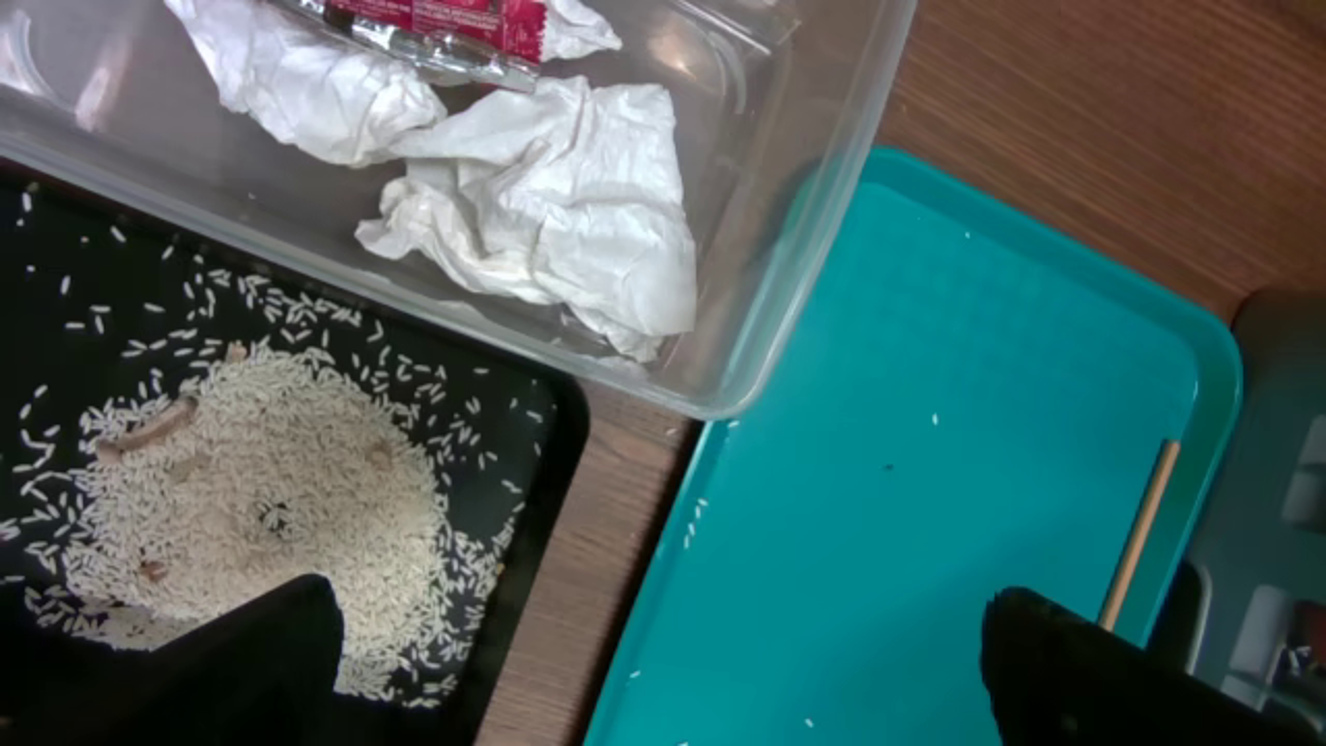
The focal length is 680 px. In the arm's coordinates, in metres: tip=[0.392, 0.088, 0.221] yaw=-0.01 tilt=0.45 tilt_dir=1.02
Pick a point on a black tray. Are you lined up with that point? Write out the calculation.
Black tray: pixel (56, 239)
Where the gripper would land: (547, 412)
Offset right in the picture ≈ -0.191 m
Offset up in the picture ≈ 0.072 m
Picture right, in the arm's axes = (cos(yaw), sin(yaw)) = (cos(-0.01), sin(-0.01)) = (1.000, -0.010)
Picture up, in the arm's axes = (-sin(yaw), cos(yaw)) = (0.010, 1.000)
Move = offset right × picture right + offset up × picture up = -0.191 × (1.000, -0.010) + 0.072 × (0.010, 1.000) = (-0.190, 0.074) m
New position = tip + move = (0.392, 0.088) + (-0.190, 0.074) = (0.202, 0.162) m
Distance to move = √((-0.190)² + 0.074²) = 0.204 m
Lined up (within 0.02 m)? 0.204 ≥ 0.02, so no
